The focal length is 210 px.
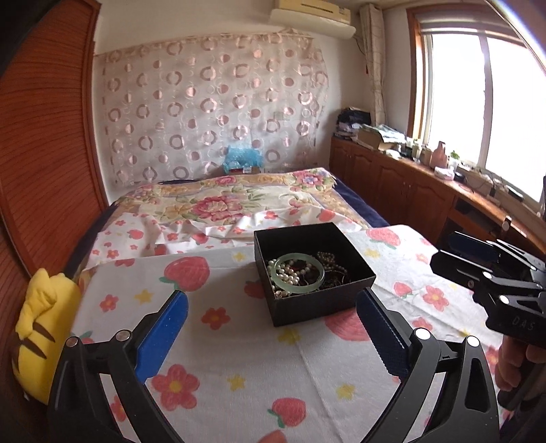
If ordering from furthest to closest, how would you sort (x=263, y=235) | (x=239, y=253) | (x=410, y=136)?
(x=410, y=136)
(x=239, y=253)
(x=263, y=235)

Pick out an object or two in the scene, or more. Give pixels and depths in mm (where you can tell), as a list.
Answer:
- black box [309,300]: 214 mm
- white sheet [239,354]: 201 mm
- cream quilt [218,201]: 1132 mm
- yellow plush [38,327]
- curtain [212,106]: 1635 mm
- pale green bangle [299,277]

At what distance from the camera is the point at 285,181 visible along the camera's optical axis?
53.83 inches

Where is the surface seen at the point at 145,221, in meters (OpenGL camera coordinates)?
(-0.612, 0.049, -0.879)

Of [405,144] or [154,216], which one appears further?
[405,144]

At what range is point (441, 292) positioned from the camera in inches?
10.26

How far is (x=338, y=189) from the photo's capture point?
1.295 meters

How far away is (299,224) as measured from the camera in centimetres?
89.5

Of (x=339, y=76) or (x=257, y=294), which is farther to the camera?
(x=339, y=76)

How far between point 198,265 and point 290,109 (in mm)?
1983

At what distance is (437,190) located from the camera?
1015mm

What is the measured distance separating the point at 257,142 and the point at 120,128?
1.414m

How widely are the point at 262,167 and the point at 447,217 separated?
1701 millimetres

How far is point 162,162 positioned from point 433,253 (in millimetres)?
2131

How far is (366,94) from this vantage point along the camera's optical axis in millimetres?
1797

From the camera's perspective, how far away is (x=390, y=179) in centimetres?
142.5

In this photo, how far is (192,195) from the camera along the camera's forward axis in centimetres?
119.7

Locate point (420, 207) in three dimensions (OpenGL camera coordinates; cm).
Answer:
(102.2, 16.8, -119.0)
